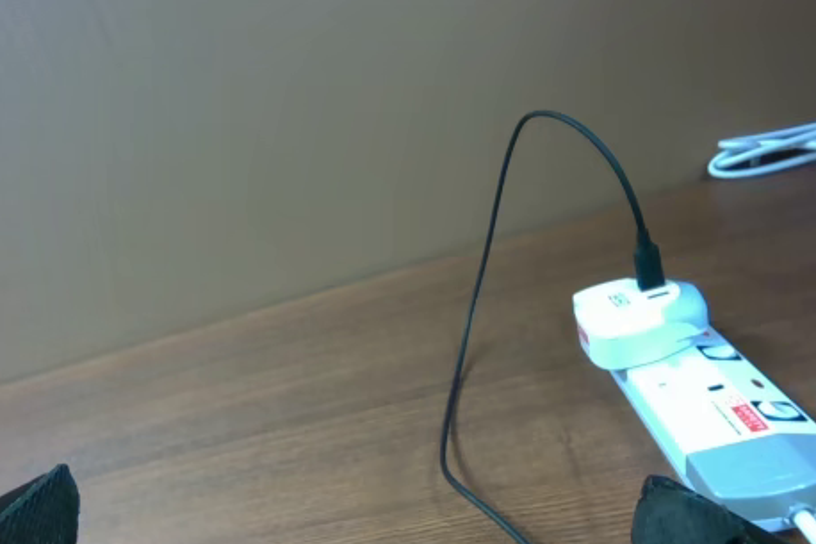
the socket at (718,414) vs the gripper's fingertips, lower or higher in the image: Higher.
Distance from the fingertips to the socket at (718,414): 270 millimeters.
